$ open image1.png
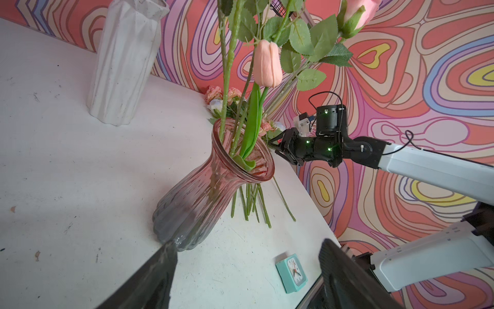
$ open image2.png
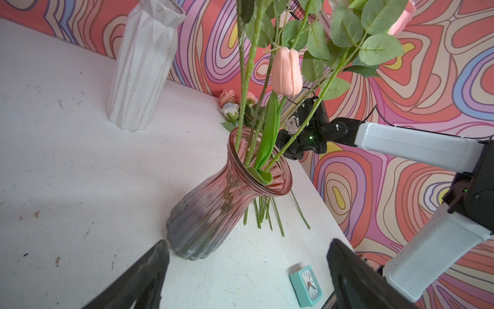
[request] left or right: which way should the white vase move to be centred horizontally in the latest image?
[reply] Right.
